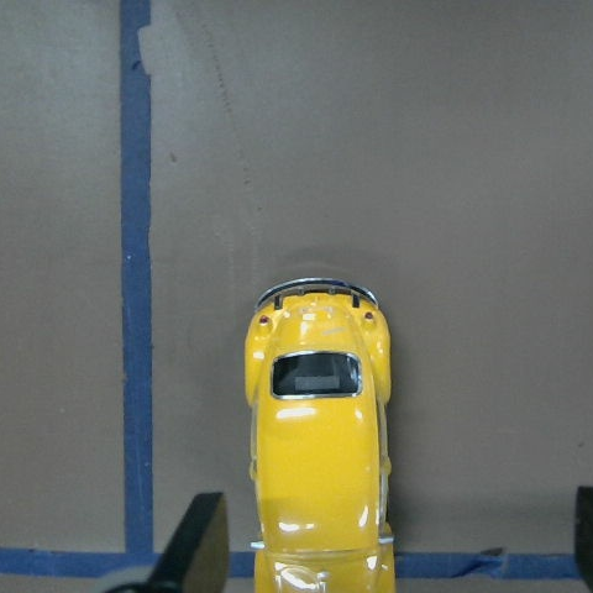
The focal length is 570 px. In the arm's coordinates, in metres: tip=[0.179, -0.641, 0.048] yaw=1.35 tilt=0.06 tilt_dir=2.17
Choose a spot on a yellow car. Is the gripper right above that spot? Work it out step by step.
Yellow car: at (318, 345)
Spot straight below the gripper: (390, 478)
Gap right in the picture ≈ -0.022 m
Gap up in the picture ≈ 0.043 m
Picture right, in the arm's axes = (cos(yaw), sin(yaw)) = (cos(1.35), sin(1.35)) = (0.219, 0.976)
Picture up, in the arm's axes = (-sin(yaw), cos(yaw)) = (-0.976, 0.219)
Move = gap right · picture right + gap up · picture up = -0.022 · (0.219, 0.976) + 0.043 · (-0.976, 0.219) = (-0.047, -0.012) m
Target = tip + move = (0.179, -0.641) + (-0.047, -0.012) = (0.132, -0.653) m
Length of the move = √((-0.047)² + (-0.012)²) = 0.049 m
Lined up (within 0.02 m)? 0.049 ≥ 0.02, so no
